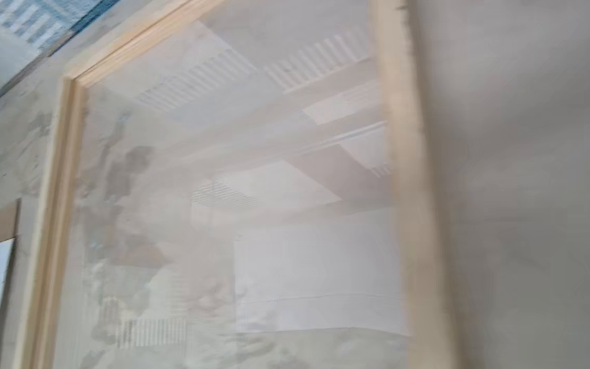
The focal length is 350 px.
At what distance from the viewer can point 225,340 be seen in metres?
0.197

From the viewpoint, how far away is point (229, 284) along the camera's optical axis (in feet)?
0.678

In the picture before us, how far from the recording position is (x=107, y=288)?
0.878 feet

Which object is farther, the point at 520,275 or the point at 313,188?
the point at 313,188

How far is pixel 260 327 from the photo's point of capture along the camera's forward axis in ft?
0.616

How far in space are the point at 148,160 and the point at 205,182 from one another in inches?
2.77

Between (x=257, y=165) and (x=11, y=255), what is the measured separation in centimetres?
32.5

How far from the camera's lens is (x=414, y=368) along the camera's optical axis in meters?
0.144

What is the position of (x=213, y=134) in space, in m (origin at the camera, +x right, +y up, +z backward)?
(-0.057, 0.031, -0.249)

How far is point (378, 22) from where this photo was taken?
0.664 feet

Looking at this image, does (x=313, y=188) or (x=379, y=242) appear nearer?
(x=379, y=242)

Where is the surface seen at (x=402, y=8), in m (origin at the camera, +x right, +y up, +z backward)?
(0.057, 0.087, -0.197)

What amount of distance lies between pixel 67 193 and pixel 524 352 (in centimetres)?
37.0

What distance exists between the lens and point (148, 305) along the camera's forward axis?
23.8 centimetres

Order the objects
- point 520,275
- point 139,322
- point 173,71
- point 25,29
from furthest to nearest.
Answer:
point 25,29
point 173,71
point 139,322
point 520,275

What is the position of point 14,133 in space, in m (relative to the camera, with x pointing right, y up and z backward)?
(-0.355, 0.058, -0.450)

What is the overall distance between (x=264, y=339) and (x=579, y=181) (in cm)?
15.6

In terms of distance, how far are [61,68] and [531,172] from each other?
0.476m

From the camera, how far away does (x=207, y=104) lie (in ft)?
0.857

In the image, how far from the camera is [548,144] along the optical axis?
144 mm

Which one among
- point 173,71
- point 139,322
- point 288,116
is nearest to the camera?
point 288,116

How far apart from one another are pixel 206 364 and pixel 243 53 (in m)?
0.193
